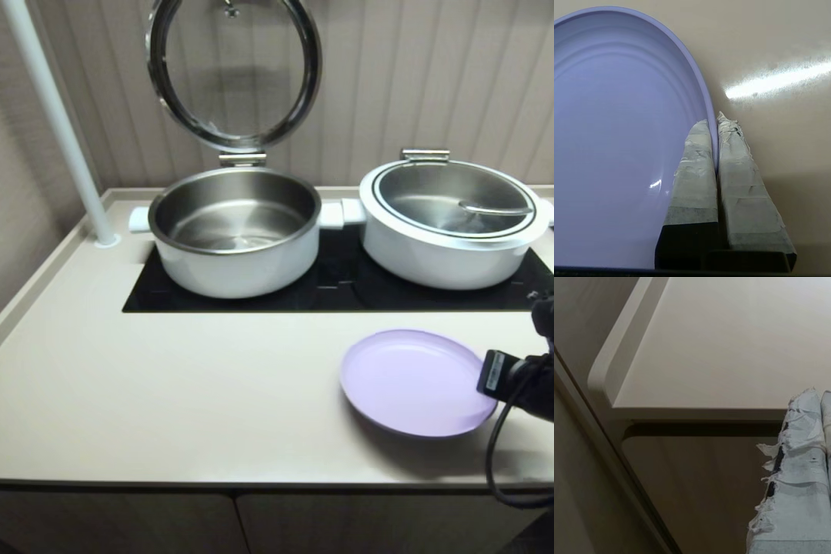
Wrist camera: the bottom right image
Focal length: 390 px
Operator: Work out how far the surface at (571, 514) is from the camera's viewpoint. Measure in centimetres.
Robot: Approximately 48.0 centimetres.
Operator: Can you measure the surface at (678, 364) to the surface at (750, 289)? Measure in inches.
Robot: Approximately 6.1 inches.
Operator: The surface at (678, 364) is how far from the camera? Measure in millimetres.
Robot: Approximately 427 millimetres.
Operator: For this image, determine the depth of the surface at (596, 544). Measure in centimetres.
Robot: Approximately 52.7 centimetres.
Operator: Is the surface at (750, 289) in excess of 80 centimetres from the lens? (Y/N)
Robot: N.
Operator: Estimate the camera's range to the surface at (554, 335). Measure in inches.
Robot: Approximately 17.3 inches.
